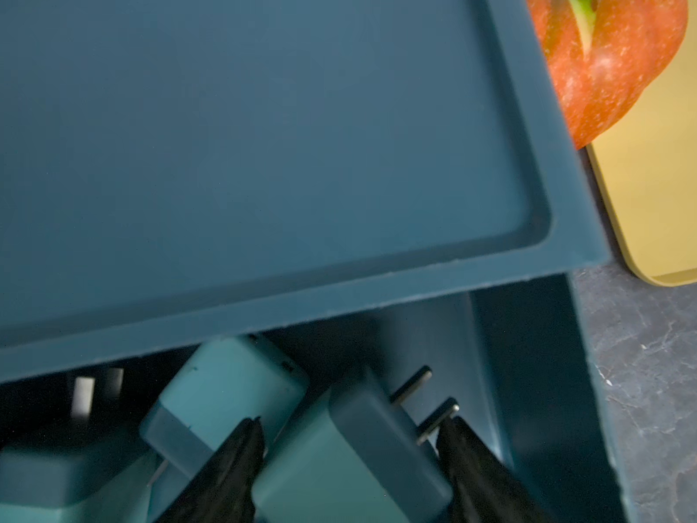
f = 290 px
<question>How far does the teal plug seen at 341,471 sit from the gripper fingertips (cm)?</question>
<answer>2.6 cm.</answer>
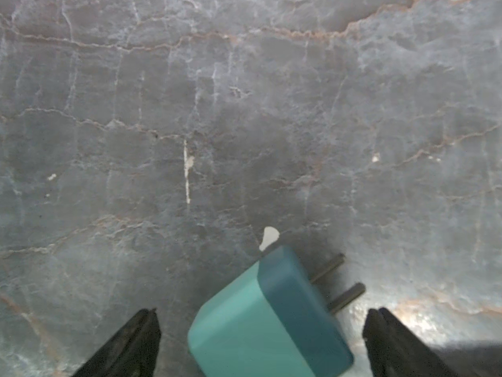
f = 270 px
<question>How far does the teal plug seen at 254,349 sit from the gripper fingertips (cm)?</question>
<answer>0.9 cm.</answer>
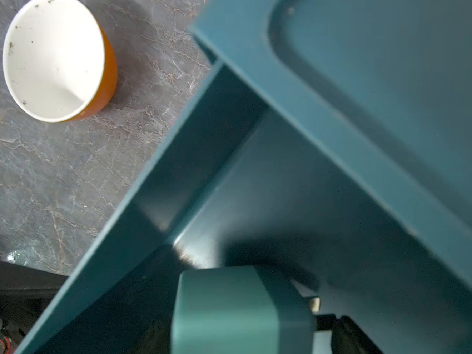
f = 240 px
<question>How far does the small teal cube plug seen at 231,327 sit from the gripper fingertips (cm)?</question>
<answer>3.0 cm.</answer>
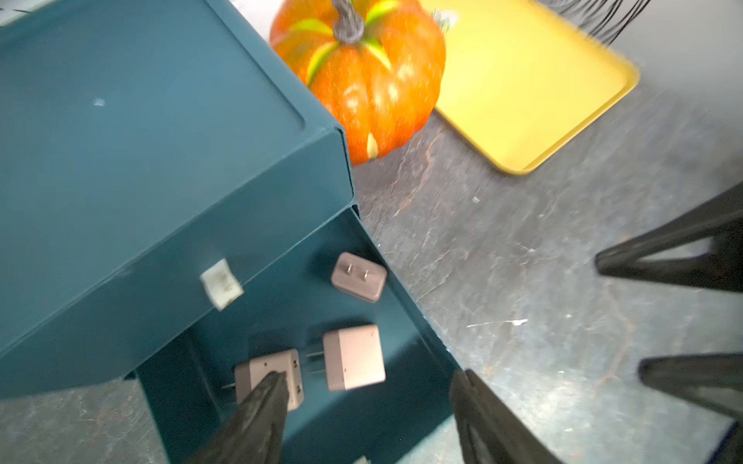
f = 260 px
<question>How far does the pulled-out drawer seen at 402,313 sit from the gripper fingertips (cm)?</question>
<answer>14.4 cm.</answer>
